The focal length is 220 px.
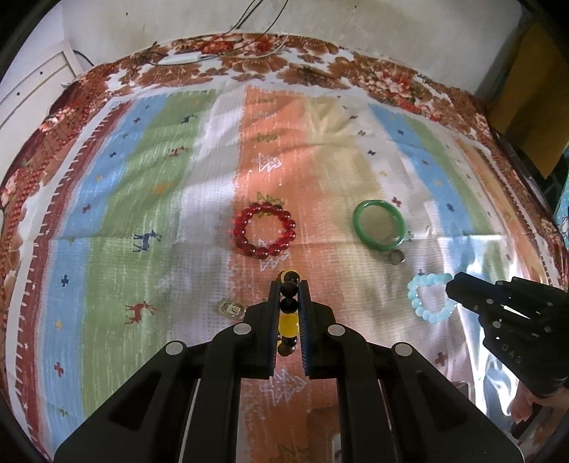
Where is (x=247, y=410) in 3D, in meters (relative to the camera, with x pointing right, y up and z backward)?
(-0.037, -0.156, -0.146)

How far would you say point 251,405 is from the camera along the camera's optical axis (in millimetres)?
149

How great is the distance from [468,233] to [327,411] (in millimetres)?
373

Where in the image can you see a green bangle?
(379, 225)

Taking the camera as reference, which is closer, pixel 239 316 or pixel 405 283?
pixel 239 316

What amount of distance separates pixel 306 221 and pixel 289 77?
0.47 m

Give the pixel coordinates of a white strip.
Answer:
[185,59]

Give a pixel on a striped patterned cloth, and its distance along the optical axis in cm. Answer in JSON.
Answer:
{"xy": [142, 199], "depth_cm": 23.8}

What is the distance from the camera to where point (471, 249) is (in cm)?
28.5

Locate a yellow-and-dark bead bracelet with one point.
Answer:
(287, 322)

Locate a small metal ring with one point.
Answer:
(397,257)

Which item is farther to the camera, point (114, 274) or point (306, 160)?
point (306, 160)

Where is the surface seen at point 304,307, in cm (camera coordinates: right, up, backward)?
(0.7, -3.1, -9.2)

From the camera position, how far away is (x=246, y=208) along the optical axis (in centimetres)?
25.8

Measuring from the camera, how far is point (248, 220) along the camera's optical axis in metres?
0.25

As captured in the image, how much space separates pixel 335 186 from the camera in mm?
298

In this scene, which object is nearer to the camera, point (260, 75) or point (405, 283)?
point (405, 283)

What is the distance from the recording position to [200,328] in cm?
18.0

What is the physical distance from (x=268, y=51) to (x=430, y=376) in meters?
0.83

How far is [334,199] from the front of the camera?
286mm

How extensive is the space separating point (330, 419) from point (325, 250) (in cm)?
18.5

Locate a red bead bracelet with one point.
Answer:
[265,230]

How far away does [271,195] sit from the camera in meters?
0.28
